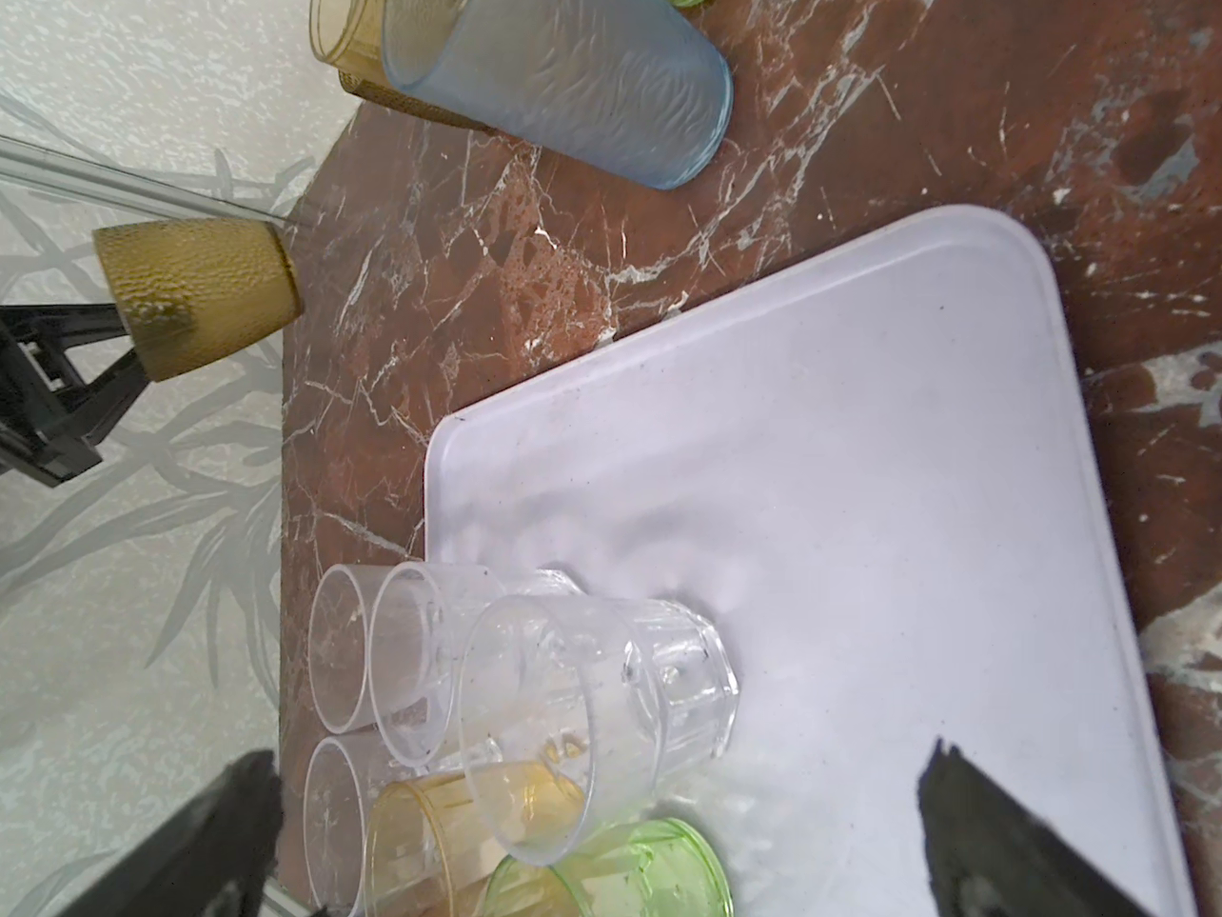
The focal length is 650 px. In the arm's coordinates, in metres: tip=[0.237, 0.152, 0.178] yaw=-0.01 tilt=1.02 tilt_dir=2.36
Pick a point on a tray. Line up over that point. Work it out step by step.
Tray: pixel (817, 461)
Where the gripper would land: (992, 648)
Gap right in the image ≈ -0.056 m
Gap up in the image ≈ 0.059 m
Image right, in the arm's axes = (cos(yaw), sin(yaw)) = (cos(-0.01), sin(-0.01)) = (1.000, -0.010)
Image up, in the arm's axes = (-sin(yaw), cos(yaw)) = (0.010, 1.000)
Move = gap right × image right + gap up × image up = -0.056 × (1.000, -0.010) + 0.059 × (0.010, 1.000) = (-0.055, 0.060) m
Goal = tip + move = (0.237, 0.152) + (-0.055, 0.060) = (0.182, 0.212) m
Distance to move = √((-0.055)² + 0.060²) = 0.081 m
Lined up before moving (within 0.02 m)? 0.081 ≥ 0.02, so no
